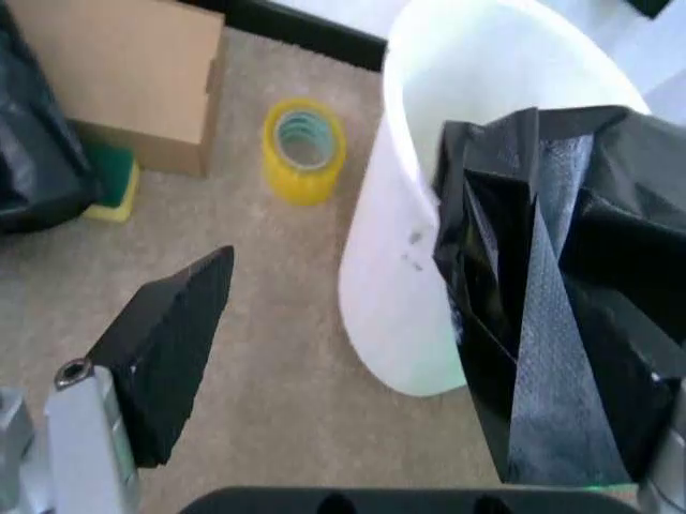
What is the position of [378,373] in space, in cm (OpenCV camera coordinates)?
(4.7, 10.8, 44.1)

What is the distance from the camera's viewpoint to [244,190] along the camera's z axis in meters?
0.50

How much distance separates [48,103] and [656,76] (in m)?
0.93

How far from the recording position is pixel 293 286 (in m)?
0.47

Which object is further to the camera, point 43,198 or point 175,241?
point 175,241

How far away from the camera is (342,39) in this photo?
0.61 metres

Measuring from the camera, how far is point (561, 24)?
12.94 inches

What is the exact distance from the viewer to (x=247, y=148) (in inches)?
20.68

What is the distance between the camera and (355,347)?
45.2 centimetres

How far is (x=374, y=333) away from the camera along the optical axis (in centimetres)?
38.9

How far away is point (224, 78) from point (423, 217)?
449 mm

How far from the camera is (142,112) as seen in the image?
434 mm

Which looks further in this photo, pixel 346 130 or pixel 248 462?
pixel 346 130

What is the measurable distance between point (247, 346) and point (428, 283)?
24.8cm

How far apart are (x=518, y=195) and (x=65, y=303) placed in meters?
0.47

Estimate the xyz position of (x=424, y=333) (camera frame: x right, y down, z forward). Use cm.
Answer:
(7.8, 5.2, 32.6)

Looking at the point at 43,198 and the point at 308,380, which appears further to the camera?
the point at 308,380
